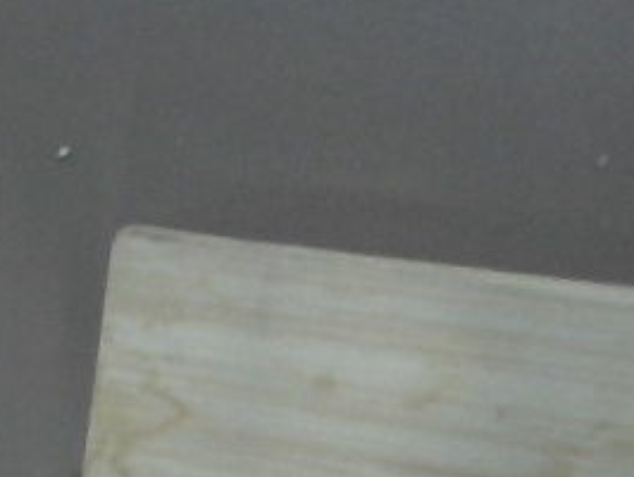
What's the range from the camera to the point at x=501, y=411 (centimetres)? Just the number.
20.7

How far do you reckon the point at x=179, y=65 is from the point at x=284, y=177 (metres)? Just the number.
0.033

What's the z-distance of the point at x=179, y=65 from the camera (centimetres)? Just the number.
23.3

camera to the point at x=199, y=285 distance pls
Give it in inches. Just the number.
8.5

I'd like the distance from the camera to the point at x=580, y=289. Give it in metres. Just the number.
0.208

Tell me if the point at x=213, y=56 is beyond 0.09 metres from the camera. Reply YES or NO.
YES.

